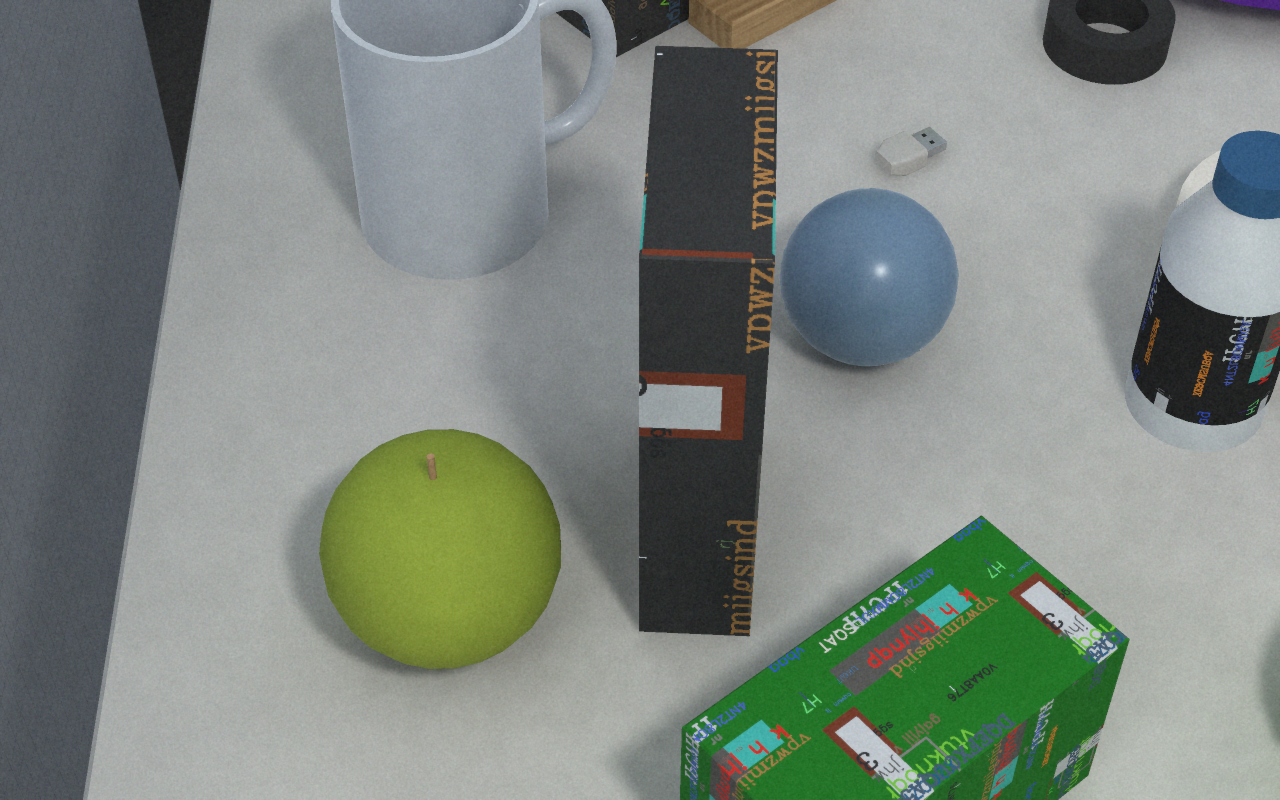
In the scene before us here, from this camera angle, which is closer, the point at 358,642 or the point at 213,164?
the point at 358,642

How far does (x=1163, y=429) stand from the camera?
757mm

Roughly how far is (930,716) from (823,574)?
5.33 inches

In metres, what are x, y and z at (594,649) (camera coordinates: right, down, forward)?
(-0.015, 0.085, 0.698)

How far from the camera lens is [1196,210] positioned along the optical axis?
0.703 metres

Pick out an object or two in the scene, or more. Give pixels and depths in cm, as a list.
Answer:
- mug (456, 125): 76.0 cm
- box (704, 334): 59.2 cm

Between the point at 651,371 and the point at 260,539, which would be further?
the point at 260,539

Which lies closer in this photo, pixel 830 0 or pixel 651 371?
pixel 651 371

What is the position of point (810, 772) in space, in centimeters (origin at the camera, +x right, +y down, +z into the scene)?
(4.8, 10.5, 57.6)

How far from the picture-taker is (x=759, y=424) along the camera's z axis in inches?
24.39

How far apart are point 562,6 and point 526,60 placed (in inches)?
1.56

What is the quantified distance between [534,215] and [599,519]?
146 mm

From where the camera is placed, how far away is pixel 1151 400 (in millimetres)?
753

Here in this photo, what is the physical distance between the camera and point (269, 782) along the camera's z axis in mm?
663

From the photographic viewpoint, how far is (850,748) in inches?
22.90

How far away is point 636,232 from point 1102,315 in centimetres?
18.9

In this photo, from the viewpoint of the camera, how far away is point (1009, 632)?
608 mm

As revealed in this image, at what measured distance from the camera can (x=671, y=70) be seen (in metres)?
0.624
